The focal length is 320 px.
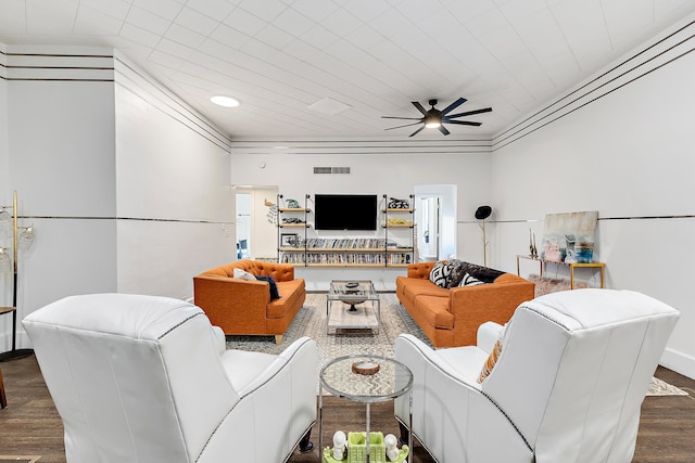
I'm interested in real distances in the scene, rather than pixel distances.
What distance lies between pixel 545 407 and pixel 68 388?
1.63 metres

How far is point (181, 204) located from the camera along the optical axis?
4641 millimetres

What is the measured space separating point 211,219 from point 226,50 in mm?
3086

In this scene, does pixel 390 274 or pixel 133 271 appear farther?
pixel 390 274

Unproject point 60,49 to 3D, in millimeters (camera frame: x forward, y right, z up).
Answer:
(3318, -3017, 1916)

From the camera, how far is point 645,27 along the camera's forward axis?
300 cm

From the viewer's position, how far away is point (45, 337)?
1.05 m

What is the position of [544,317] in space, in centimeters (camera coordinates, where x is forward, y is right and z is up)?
(102, 63, -28)

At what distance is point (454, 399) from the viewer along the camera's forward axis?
4.71 feet

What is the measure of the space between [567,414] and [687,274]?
9.66ft

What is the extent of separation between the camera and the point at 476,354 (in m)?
2.03

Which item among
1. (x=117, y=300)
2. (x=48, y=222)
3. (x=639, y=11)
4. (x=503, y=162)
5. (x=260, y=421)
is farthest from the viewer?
(x=503, y=162)

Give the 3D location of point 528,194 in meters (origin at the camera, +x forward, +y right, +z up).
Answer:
(5.35, 3.06, 0.63)

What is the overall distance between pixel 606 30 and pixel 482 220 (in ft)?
13.1

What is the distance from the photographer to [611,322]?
3.37 ft

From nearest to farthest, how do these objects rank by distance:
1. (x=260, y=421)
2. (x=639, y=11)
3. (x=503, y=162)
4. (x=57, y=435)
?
(x=260, y=421), (x=57, y=435), (x=639, y=11), (x=503, y=162)

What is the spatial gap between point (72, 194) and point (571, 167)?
19.9ft

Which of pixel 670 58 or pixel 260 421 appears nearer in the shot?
pixel 260 421

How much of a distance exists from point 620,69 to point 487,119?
2214 millimetres

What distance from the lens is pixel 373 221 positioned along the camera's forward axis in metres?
6.63

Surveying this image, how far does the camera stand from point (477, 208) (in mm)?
6633

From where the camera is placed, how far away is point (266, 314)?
353cm

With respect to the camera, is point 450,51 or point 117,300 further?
point 450,51
